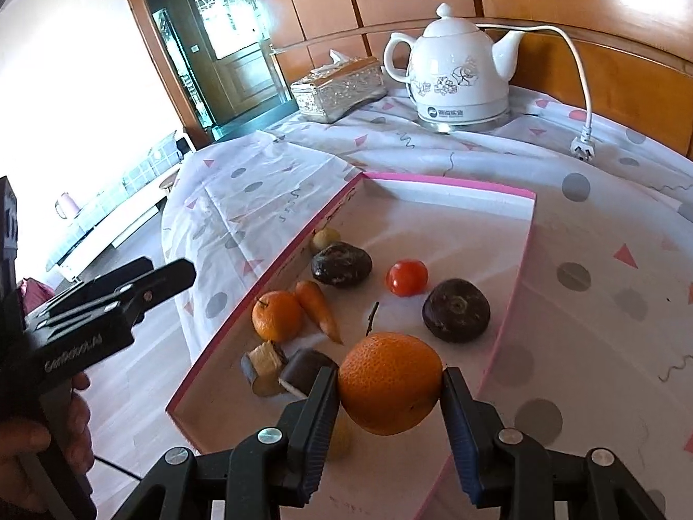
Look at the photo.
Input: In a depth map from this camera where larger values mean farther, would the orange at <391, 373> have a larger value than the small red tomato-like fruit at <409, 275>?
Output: no
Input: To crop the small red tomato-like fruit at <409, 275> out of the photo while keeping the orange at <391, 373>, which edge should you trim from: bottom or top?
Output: top
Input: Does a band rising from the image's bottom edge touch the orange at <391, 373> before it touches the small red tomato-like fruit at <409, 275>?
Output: yes
